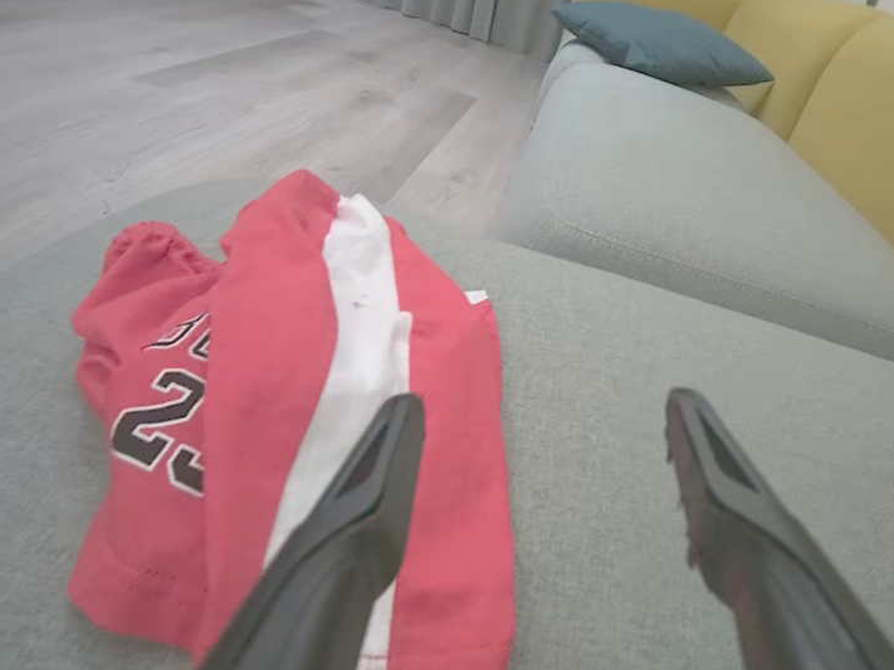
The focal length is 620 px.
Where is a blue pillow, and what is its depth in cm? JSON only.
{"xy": [655, 43], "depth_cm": 154.9}
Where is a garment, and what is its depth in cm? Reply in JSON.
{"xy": [314, 326], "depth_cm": 21.2}
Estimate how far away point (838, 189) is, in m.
1.209
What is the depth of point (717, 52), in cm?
162.2
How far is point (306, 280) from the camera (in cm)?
23.4
